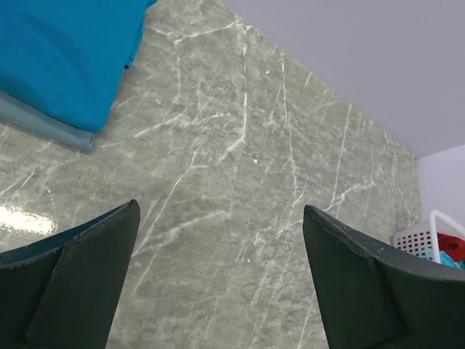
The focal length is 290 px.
How far across, left or right, is the folded shirt located at (65, 51) from the jaws? I need it in inches. left: 6.3 inches
Before grasping the grey-blue sheet located at (44, 123), should you move the gripper right? no
How far in the gripper's pointing direction does the folded shirt located at (65, 51) lie beyond the fingertips? I need it in inches. 7.4 inches
